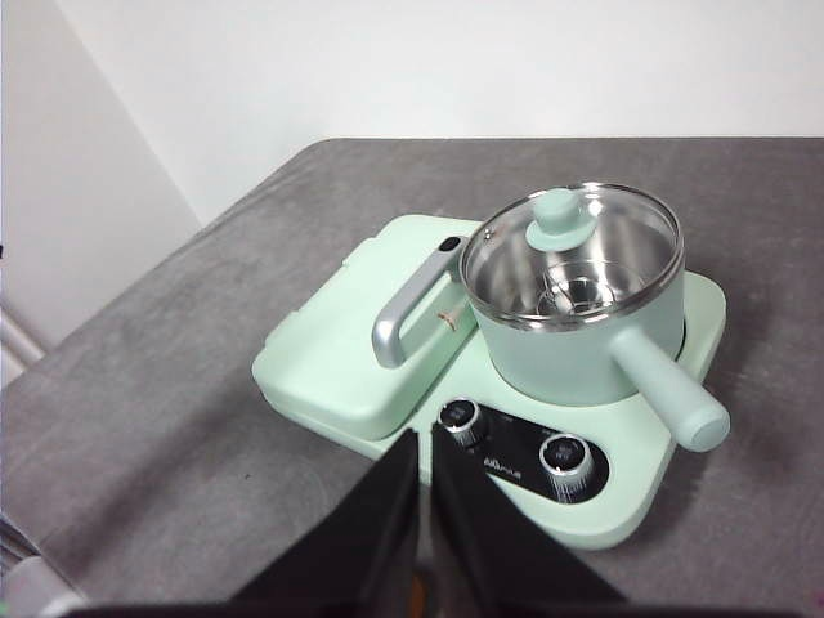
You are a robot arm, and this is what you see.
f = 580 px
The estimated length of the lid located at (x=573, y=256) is 151 mm.
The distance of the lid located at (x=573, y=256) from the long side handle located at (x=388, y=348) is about 158 mm.
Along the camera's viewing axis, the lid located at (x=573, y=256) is 427 mm out.
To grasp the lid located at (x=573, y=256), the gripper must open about 94 mm.
